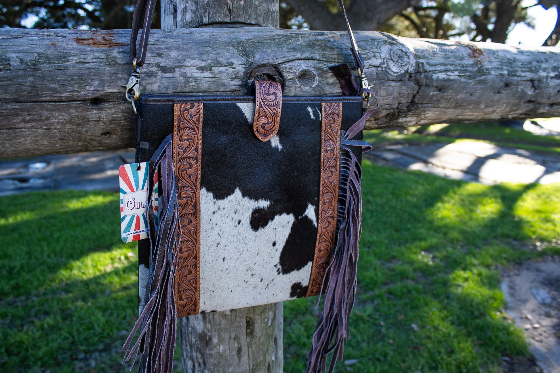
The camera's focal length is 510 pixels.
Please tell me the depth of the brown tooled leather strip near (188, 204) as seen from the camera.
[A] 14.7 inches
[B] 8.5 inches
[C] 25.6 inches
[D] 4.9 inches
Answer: [C] 25.6 inches
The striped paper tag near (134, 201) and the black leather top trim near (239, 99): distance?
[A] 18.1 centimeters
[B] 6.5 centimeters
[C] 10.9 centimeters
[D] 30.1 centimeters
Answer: [A] 18.1 centimeters
